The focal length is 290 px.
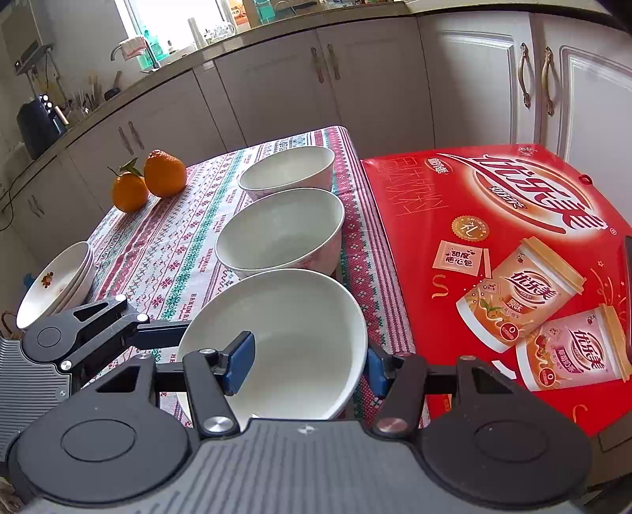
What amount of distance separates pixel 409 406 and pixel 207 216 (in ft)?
1.269

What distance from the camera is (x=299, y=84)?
2.989ft

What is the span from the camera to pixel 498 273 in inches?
8.58

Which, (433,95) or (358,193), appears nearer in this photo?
(358,193)

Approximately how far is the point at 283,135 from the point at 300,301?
1043 mm

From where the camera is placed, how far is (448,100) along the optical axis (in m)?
0.798

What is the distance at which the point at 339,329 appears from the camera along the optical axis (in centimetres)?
14.9

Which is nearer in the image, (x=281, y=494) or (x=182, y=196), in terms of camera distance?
(x=281, y=494)

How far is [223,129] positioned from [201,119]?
0.099 metres

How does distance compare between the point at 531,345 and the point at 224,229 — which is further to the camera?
the point at 224,229

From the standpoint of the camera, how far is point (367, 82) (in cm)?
90.2

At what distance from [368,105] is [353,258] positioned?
963 mm

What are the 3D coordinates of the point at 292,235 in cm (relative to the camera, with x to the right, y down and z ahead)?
(-1.4, -3.4, 27.5)

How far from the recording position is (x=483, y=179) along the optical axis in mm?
309

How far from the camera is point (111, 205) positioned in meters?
1.188

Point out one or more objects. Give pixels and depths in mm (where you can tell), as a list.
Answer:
- patterned tablecloth (166, 253): 354 mm
- dark phone (628, 269)
- large red drink box (494, 256): 230 mm

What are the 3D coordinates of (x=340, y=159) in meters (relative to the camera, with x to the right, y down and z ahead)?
(0.049, -0.165, 0.410)

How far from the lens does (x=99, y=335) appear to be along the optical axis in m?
0.141
